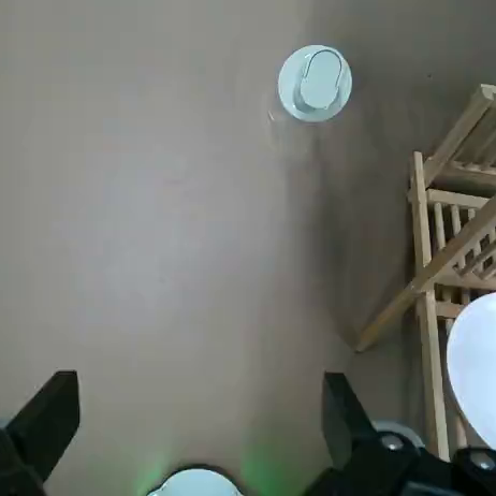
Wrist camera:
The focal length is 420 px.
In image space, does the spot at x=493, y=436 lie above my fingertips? nope
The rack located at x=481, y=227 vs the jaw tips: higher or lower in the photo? higher
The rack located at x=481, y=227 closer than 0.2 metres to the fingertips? nope
